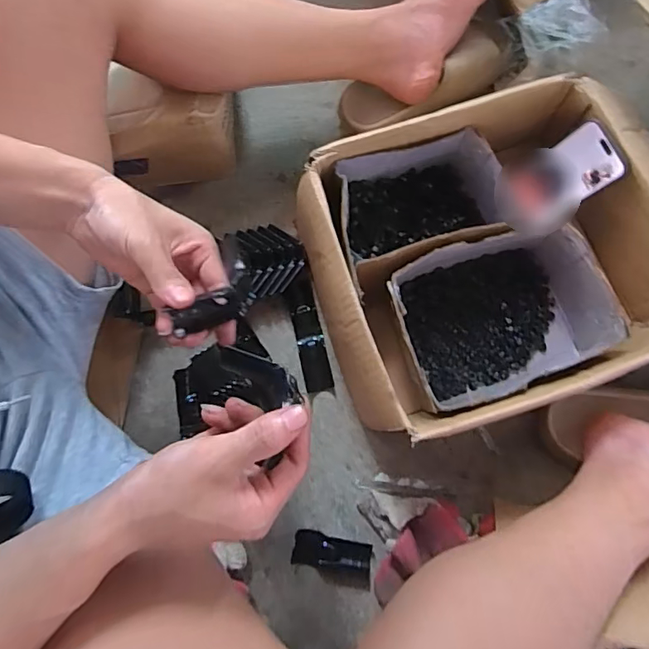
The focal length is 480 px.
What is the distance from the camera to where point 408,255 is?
0.48m

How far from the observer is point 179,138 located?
51.6 centimetres

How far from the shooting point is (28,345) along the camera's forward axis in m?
0.46

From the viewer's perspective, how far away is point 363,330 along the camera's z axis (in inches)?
17.71

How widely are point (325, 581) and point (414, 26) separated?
619 millimetres

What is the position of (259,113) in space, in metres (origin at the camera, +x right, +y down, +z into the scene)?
(-0.087, -0.293, 0.633)

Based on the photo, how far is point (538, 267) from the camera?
22.29 inches

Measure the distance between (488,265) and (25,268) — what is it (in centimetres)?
47.0

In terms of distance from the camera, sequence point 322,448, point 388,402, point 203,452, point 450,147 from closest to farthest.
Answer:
point 203,452 < point 388,402 < point 450,147 < point 322,448

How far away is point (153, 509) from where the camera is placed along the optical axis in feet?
1.06

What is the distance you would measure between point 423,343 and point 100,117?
16.53 inches

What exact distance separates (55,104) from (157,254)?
9.37 inches

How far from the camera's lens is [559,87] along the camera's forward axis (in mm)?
468

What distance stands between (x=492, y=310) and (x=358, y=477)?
0.790 feet

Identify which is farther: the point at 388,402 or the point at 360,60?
the point at 360,60

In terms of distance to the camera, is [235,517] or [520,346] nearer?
[235,517]

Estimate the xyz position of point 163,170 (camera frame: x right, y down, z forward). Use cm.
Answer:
(-19.1, -19.0, 57.1)

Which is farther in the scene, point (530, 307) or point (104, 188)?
point (530, 307)

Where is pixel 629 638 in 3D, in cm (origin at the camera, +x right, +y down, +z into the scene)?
(24.7, 24.5, 41.5)

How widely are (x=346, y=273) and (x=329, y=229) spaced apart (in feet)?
0.17

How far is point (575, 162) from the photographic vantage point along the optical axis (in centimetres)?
48.7

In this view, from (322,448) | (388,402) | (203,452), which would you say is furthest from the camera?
(322,448)

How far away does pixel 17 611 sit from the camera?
327mm
